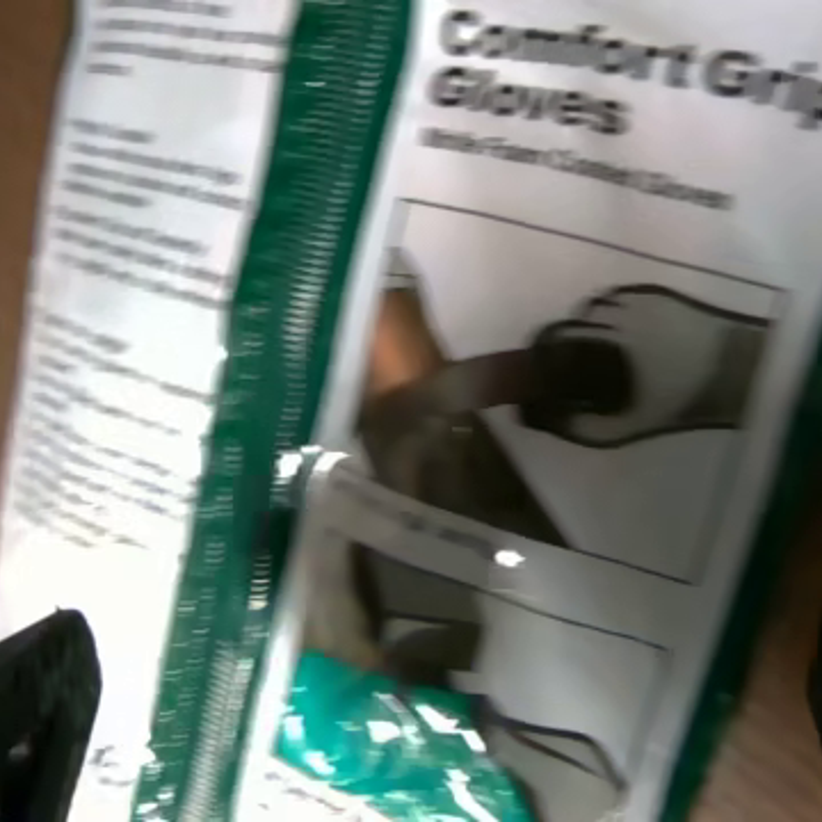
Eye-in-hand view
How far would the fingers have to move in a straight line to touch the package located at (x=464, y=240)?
5.8 cm
